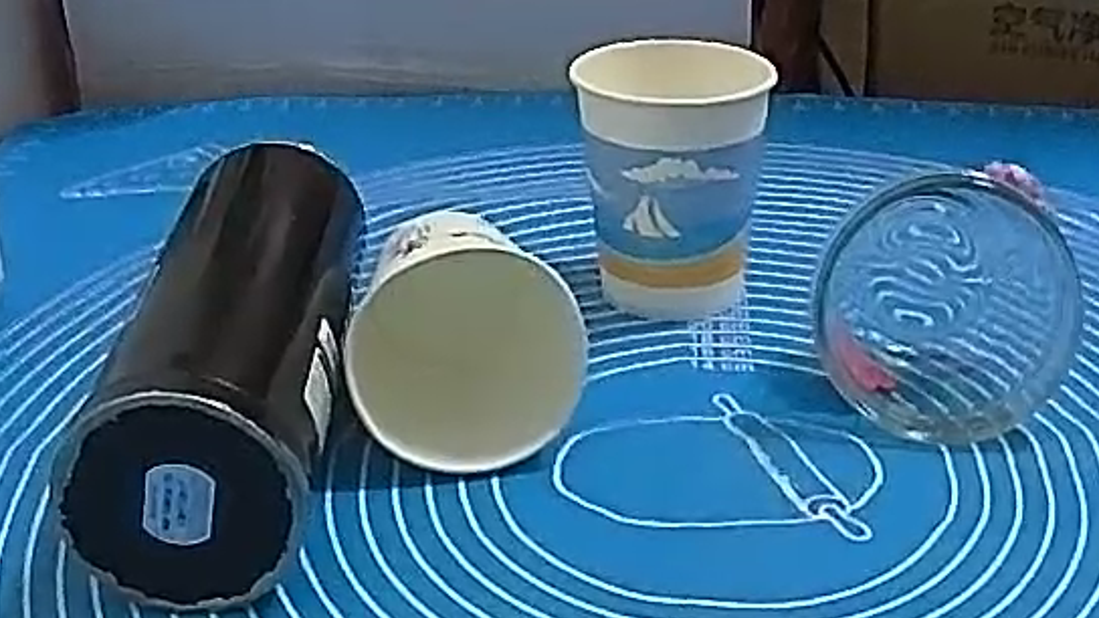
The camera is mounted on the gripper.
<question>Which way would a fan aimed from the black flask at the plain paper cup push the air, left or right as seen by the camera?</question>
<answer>right</answer>
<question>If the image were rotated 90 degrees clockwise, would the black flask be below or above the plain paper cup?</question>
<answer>above</answer>
